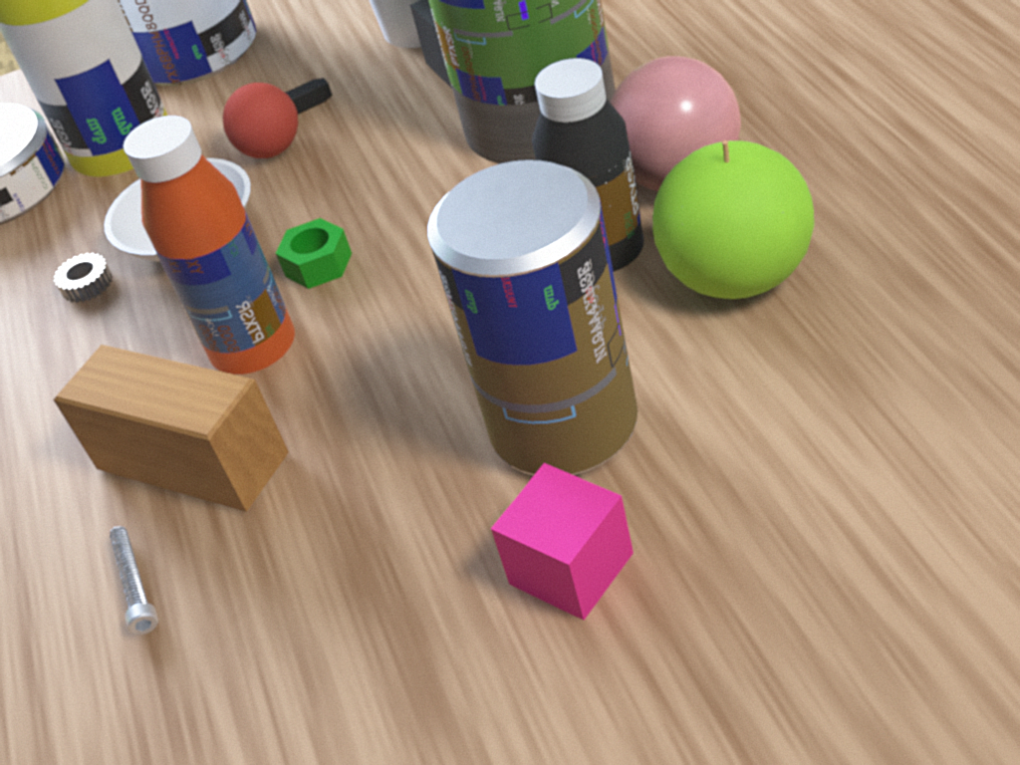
What's the distance from my viewpoint to the ball near [260, 121]? Roughly is fine.
Answer: approx. 75 cm
Straight-line distance, the can near [537, 314] to the point at [170, 105]? Roughly is fine.
Answer: approx. 44 cm
Please compute the straight-line distance between the bolt near [132, 585] and the ball near [260, 121]. Roughly is fine.
Answer: approx. 30 cm
In terms of distance from the camera, by what margin does the point at [115, 123] exceed the bolt near [132, 585]? Roughly is fine.
Answer: approx. 22 cm
Between the block near [173, 425] and the point at [106, 36], how far is it? Roughly is fine.
Answer: approx. 30 cm
How far away does the can near [537, 314] sit from the point where this was shot? Roughly is fine.
Answer: approx. 50 cm
Which is the closer of the two, the block near [173, 425] or the point at [106, 36]?
Answer: the block near [173, 425]
